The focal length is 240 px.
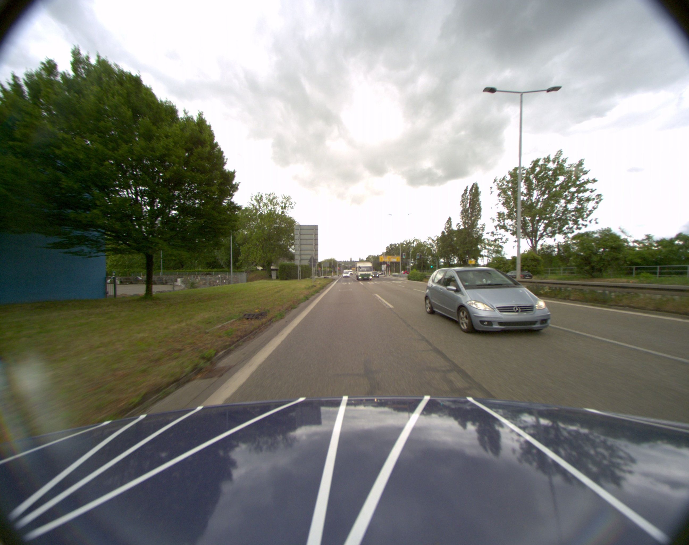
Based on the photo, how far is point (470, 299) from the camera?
6.27m

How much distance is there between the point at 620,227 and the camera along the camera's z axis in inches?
1171

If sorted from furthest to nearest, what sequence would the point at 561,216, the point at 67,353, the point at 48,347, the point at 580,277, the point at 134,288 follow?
the point at 561,216 → the point at 580,277 → the point at 134,288 → the point at 48,347 → the point at 67,353

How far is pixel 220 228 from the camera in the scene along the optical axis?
11.9 meters

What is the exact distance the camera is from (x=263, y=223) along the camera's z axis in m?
38.6

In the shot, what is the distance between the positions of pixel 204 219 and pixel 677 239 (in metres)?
43.7

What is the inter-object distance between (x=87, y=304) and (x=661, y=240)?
5393 cm

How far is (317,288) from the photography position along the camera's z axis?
69.9 feet

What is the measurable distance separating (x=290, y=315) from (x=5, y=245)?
1322 cm

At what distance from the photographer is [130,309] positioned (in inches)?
387

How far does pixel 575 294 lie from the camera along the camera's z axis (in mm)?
10177

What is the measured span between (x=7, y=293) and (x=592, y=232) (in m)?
45.2

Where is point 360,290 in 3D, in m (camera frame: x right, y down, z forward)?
(1.21, 1.19, 19.38)

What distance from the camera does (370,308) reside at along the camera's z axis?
1042 centimetres

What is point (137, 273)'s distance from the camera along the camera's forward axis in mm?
57481

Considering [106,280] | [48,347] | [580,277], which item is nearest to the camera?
[48,347]

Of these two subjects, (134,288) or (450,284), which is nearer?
(450,284)

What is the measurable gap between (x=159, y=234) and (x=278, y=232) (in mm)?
33188

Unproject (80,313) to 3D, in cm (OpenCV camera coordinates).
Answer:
(-975, 140, 889)

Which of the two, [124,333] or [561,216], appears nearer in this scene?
[124,333]

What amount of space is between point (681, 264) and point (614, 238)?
7000 millimetres

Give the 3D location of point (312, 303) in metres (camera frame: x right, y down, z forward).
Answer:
(-1.77, 1.48, 12.70)

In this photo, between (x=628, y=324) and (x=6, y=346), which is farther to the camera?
(x=628, y=324)
